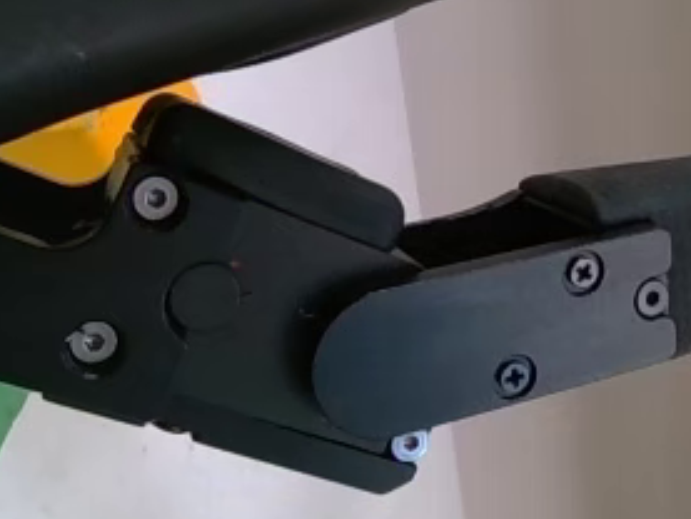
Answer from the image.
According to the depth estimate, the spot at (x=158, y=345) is 8 centimeters from the camera.
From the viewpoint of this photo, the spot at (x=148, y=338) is 8 centimeters away.
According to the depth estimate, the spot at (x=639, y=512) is 68 centimeters from the camera.
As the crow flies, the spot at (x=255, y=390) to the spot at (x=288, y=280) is 1 centimeter.
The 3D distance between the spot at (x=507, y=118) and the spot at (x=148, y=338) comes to 52 centimeters.
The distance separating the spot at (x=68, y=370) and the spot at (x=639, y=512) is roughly 66 centimeters.
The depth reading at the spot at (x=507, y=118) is 58 centimeters.
